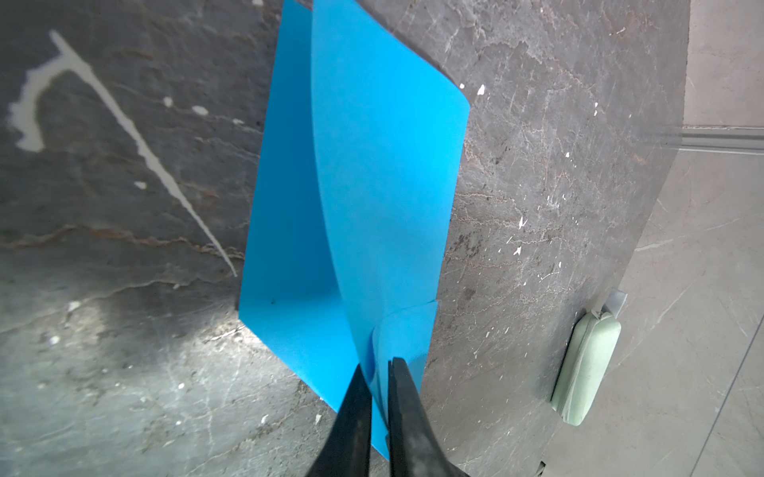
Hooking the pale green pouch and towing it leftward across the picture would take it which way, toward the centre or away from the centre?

toward the centre

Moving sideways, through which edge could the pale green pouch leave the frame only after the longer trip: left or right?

left

